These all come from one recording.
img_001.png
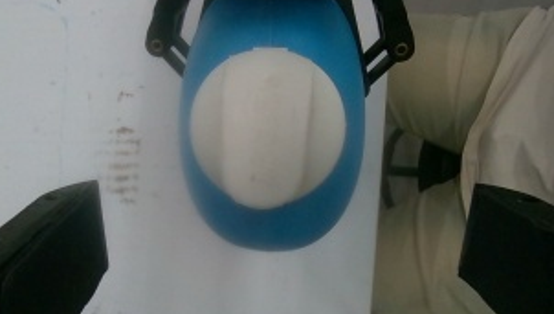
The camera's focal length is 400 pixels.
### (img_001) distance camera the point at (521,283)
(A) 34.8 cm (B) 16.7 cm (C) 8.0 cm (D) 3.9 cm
(C)

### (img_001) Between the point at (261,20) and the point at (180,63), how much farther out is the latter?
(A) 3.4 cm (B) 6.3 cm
(B)

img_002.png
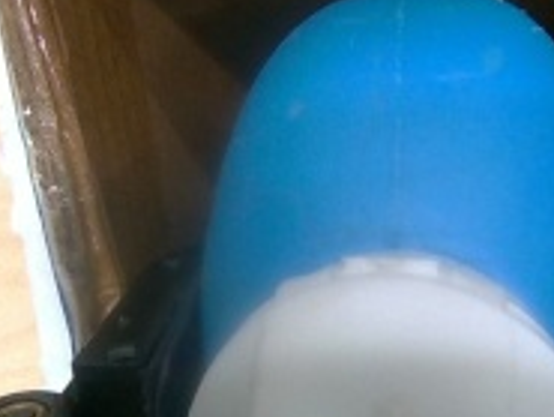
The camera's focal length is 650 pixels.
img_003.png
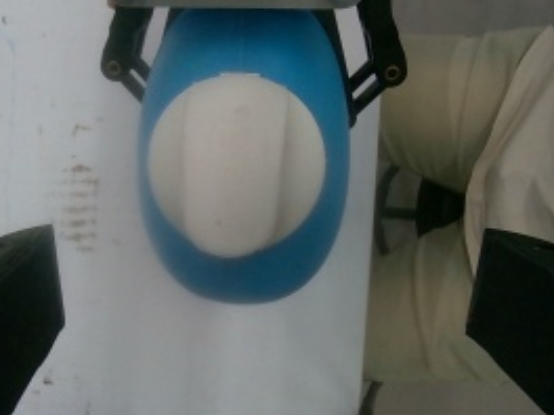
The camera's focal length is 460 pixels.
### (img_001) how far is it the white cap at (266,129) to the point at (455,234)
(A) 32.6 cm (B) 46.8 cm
(B)

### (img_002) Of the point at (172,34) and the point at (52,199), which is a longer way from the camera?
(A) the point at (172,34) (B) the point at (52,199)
(A)

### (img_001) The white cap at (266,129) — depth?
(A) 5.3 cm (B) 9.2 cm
(B)

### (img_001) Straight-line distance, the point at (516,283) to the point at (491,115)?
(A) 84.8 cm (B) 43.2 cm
(B)

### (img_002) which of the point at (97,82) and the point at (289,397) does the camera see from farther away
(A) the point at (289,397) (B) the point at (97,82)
(B)

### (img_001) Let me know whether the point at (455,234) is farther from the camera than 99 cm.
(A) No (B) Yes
(A)

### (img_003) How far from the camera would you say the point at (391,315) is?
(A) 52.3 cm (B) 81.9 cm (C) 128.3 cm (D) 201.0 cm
(A)

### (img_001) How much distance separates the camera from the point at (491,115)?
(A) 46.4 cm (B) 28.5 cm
(A)

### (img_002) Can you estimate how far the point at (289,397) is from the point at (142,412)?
2.0 cm

